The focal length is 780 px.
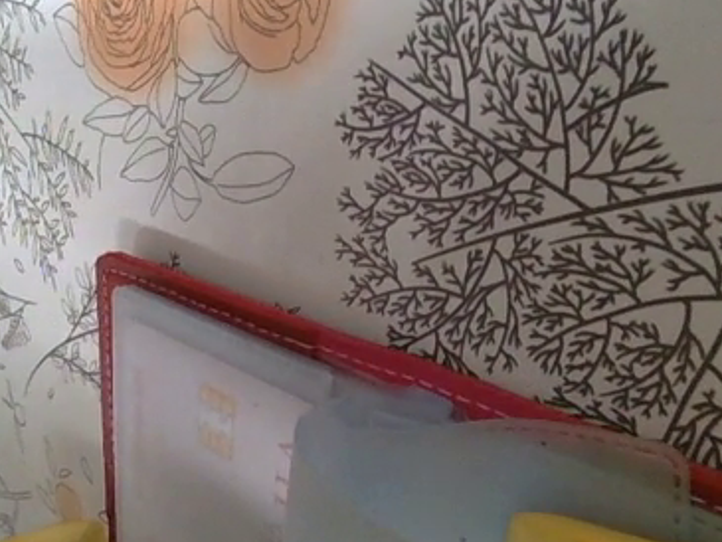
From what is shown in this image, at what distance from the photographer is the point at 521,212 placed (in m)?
0.096

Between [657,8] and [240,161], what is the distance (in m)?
0.070

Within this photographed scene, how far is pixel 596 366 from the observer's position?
93 millimetres

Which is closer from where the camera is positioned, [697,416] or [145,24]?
[697,416]

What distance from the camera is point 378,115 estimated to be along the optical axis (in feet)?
0.356

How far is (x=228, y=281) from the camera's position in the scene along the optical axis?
0.449ft

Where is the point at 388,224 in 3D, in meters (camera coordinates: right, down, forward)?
(0.004, -0.007, 0.110)

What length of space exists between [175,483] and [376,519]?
0.053 metres

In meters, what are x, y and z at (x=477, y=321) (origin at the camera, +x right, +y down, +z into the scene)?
(0.015, 0.007, 0.103)

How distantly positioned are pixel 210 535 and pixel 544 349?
0.072 metres

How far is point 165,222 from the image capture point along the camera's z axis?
5.77 inches

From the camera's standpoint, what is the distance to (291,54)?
11.7cm

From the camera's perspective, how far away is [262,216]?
0.128 metres

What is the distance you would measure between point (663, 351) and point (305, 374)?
0.162 ft

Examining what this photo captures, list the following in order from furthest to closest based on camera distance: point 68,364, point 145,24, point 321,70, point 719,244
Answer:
1. point 68,364
2. point 145,24
3. point 321,70
4. point 719,244

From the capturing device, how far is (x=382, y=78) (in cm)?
10.7

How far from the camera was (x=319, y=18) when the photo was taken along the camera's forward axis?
112mm

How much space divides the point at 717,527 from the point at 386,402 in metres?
0.041

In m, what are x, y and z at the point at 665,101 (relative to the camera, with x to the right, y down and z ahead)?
(0.032, -0.018, 0.083)

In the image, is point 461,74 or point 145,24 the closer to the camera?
point 461,74

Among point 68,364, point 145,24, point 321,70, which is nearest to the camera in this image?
point 321,70
